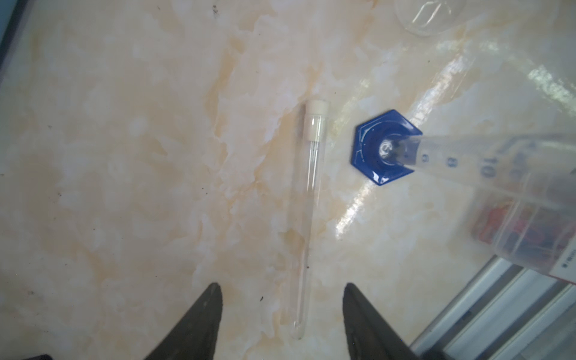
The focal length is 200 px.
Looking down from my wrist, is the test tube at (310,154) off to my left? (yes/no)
No

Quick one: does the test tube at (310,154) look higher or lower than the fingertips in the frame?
Higher

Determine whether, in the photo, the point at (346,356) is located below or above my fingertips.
Below

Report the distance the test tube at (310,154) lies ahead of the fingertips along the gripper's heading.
About 6.6 cm

